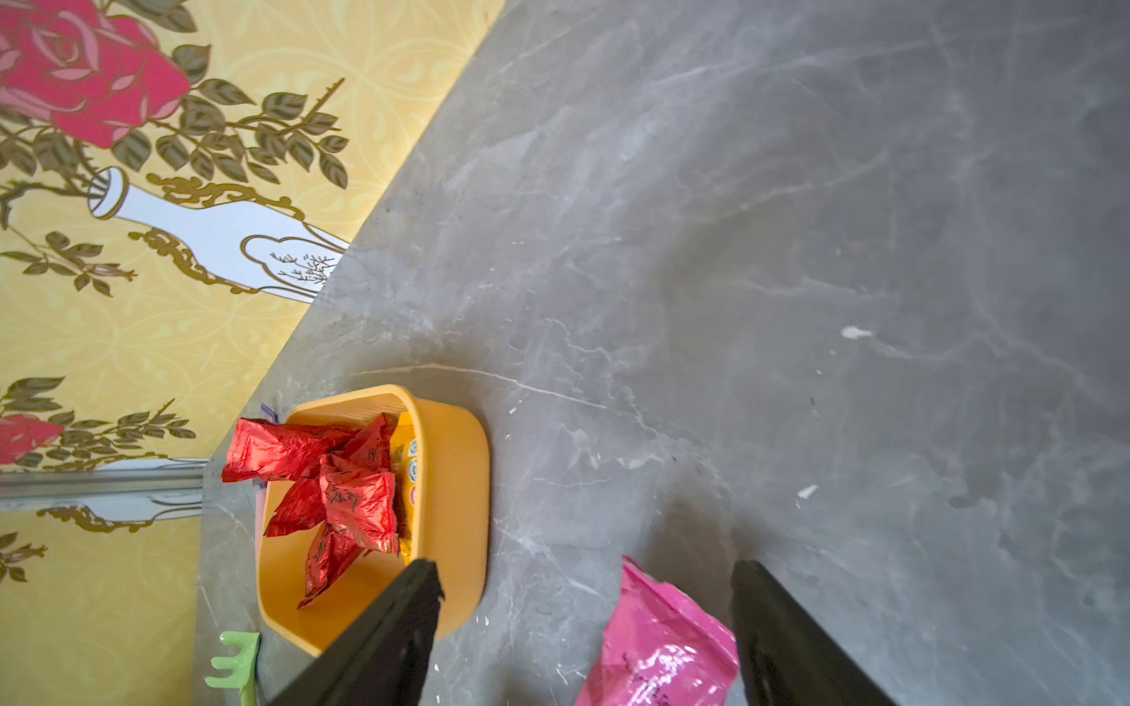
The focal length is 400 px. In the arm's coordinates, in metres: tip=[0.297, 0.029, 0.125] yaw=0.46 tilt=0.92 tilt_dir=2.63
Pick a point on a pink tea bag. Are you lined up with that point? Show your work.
Pink tea bag: at (668, 655)
Going straight down, the gripper lands at: (732, 524)
Gap right in the image ≈ -0.015 m
Gap up in the image ≈ -0.042 m
Image right, in the arm's axes = (cos(yaw), sin(yaw)) = (cos(0.46), sin(0.46)) = (0.896, 0.444)
Image up, in the arm's axes = (-sin(yaw), cos(yaw)) = (-0.444, 0.896)
Move = gap right · image right + gap up · image up = -0.015 · (0.896, 0.444) + (-0.042) · (-0.444, 0.896) = (0.005, -0.044) m
Goal = tip + move = (0.297, 0.029) + (0.005, -0.044) = (0.302, -0.015) m
Distance to move = √(0.005² + (-0.044)²) = 0.044 m
Lined up (within 0.02 m)? 0.044 ≥ 0.02, so no
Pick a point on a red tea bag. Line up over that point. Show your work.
Red tea bag: at (276, 452)
Going straight down, the gripper lands at: (732, 524)
Gap right in the image ≈ -0.351 m
Gap up in the image ≈ 0.032 m
Image right, in the arm's axes = (cos(yaw), sin(yaw)) = (cos(0.46), sin(0.46)) = (0.896, 0.444)
Image up, in the arm's axes = (-sin(yaw), cos(yaw)) = (-0.444, 0.896)
Move = gap right · image right + gap up · image up = -0.351 · (0.896, 0.444) + 0.032 · (-0.444, 0.896) = (-0.329, -0.127) m
Goal = tip + move = (0.297, 0.029) + (-0.329, -0.127) = (-0.032, -0.098) m
Distance to move = √((-0.329)² + (-0.127)²) = 0.353 m
Already lined up (within 0.02 m)? 0.353 ≥ 0.02, so no
